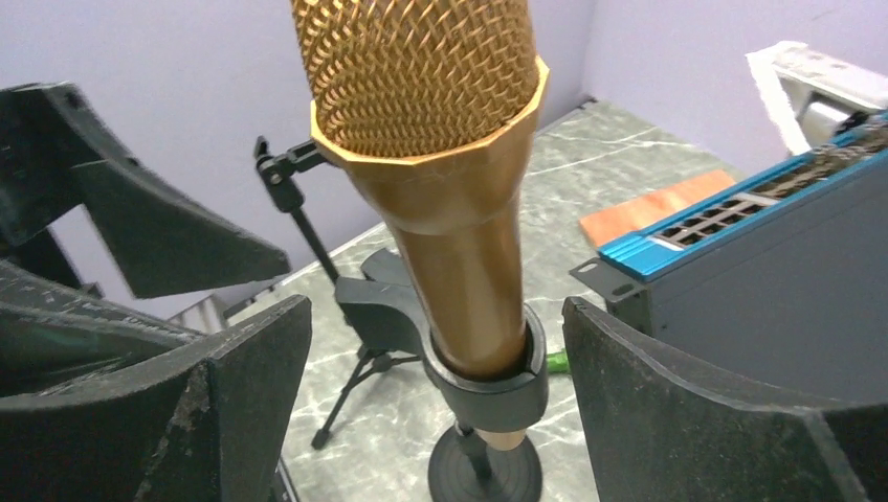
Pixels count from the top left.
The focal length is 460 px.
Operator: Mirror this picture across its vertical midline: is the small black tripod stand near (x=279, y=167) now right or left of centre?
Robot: right
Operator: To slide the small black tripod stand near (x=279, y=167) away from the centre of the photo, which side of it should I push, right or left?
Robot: right
